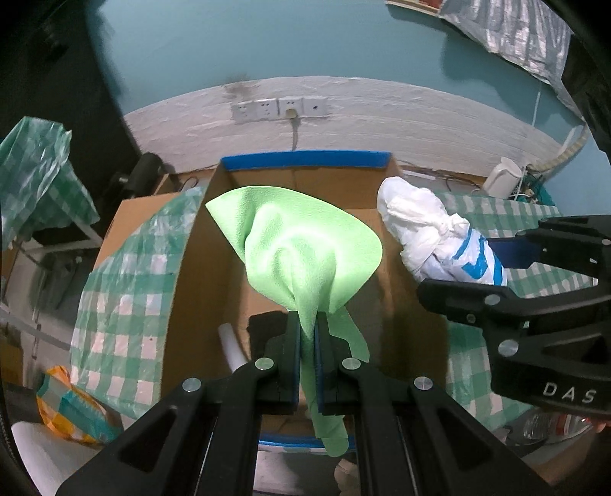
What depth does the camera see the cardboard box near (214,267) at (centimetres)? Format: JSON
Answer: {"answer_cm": 26.9}
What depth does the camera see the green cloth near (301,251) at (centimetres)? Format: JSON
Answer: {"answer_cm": 12.7}
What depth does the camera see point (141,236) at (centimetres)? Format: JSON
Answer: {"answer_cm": 33.6}
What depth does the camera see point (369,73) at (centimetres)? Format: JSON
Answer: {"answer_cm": 56.5}
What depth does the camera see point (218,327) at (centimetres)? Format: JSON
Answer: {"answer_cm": 26.5}
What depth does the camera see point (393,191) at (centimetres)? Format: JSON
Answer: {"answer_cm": 11.7}
